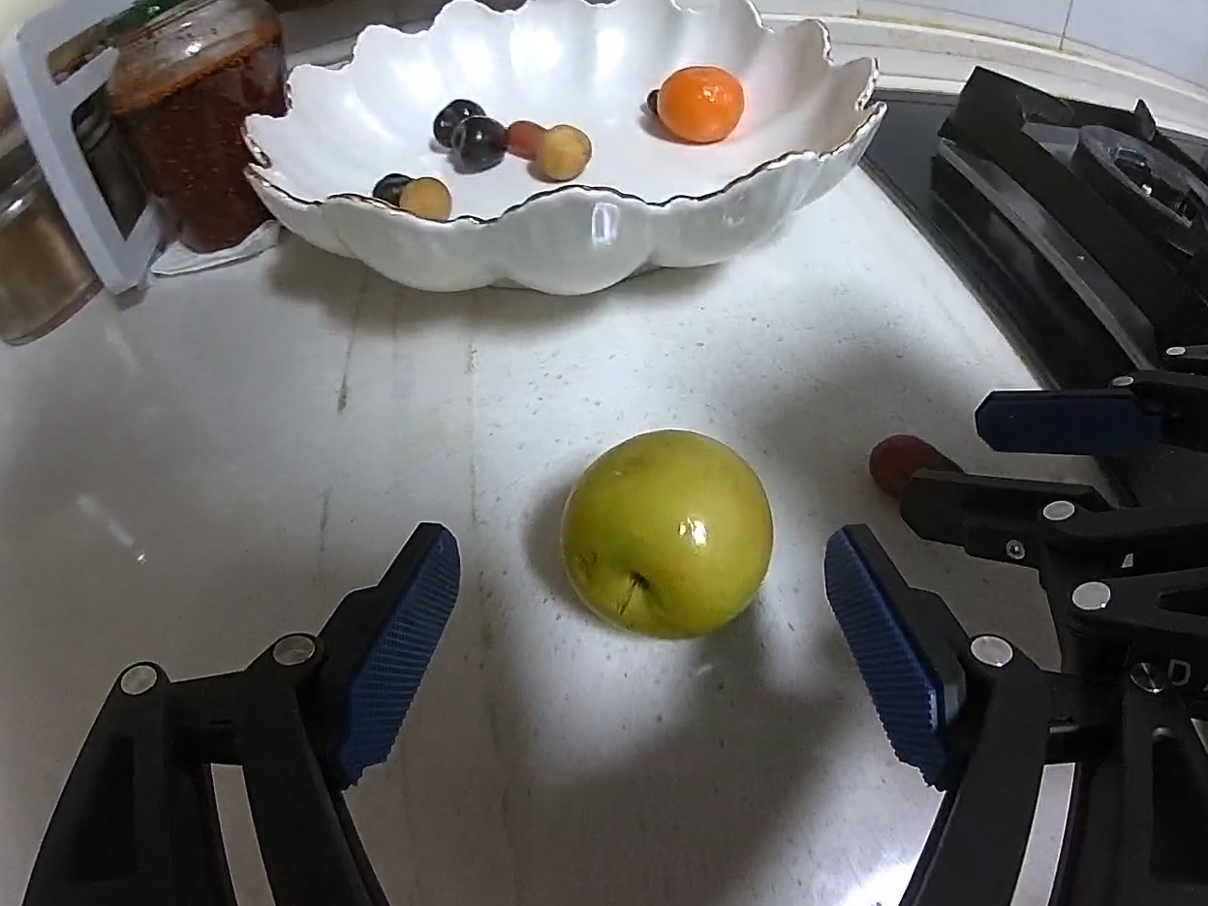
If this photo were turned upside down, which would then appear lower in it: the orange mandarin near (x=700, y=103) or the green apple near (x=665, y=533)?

the orange mandarin

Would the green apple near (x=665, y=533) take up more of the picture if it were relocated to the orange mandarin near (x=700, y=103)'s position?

no

